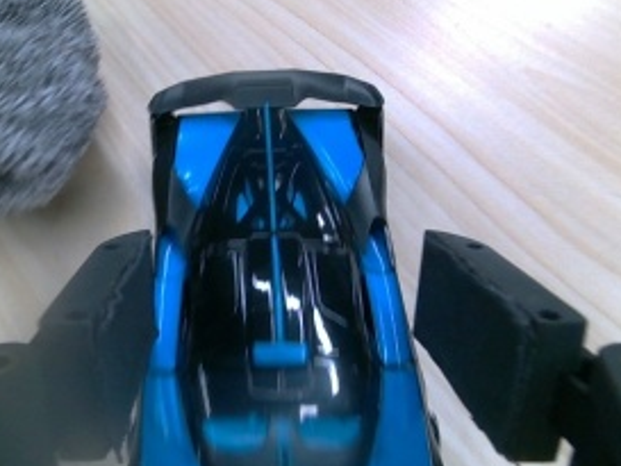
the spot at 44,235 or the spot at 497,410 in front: The spot at 497,410
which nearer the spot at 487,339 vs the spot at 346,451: The spot at 487,339
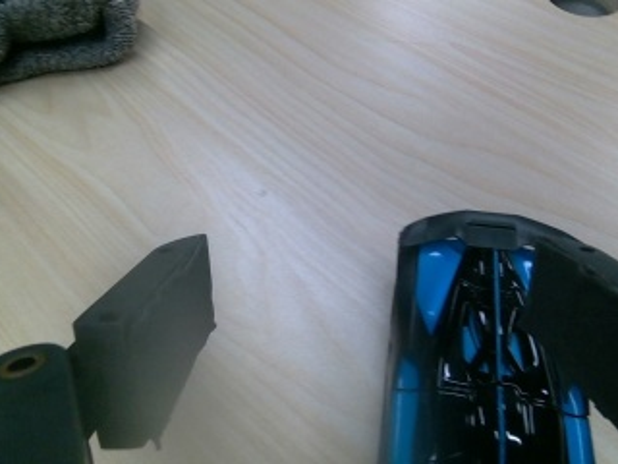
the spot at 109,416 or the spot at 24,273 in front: The spot at 109,416
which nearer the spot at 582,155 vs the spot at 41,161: The spot at 582,155
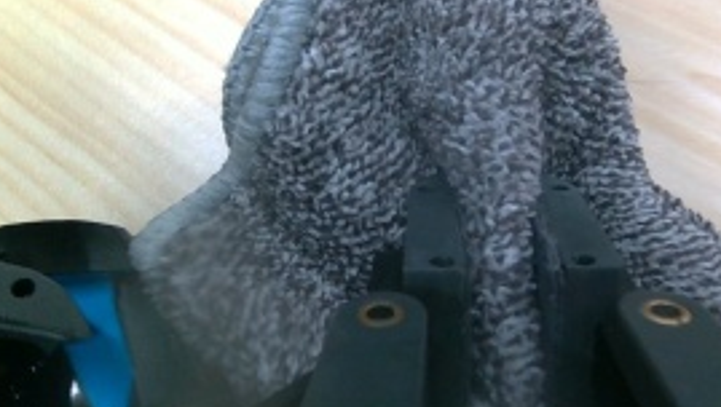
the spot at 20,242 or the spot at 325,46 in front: The spot at 325,46
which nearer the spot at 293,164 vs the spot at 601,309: The spot at 601,309
